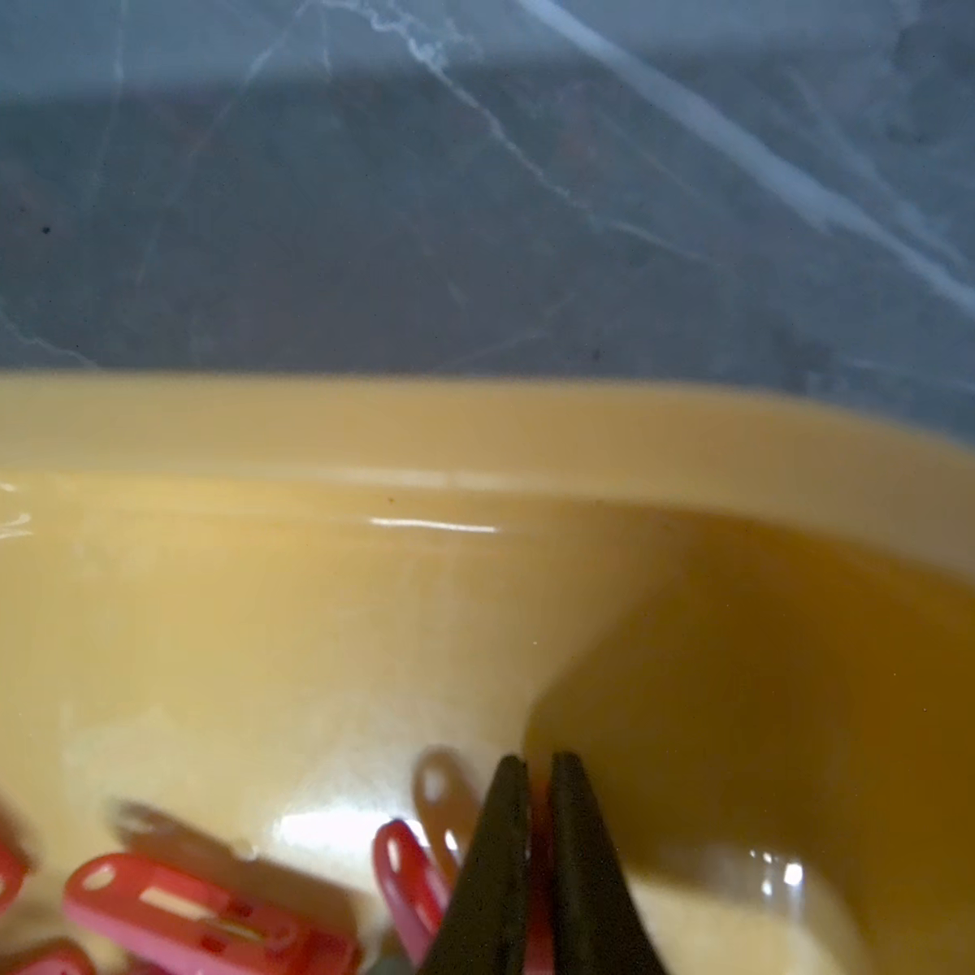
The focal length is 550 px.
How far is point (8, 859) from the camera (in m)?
0.115
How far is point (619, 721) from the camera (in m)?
0.095
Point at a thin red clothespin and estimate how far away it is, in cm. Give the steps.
Location: (402, 877)
Endpoints: (385, 900), (443, 878)
Size in pixels = sqrt((443 - 385)^2 + (900 - 878)^2) = 62 px
Physical size ≈ 1.2 cm
Depth = focal length * physical size / size in pixels = 550 * 1.2 / 62 = 10.6 cm
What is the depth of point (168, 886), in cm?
10.7
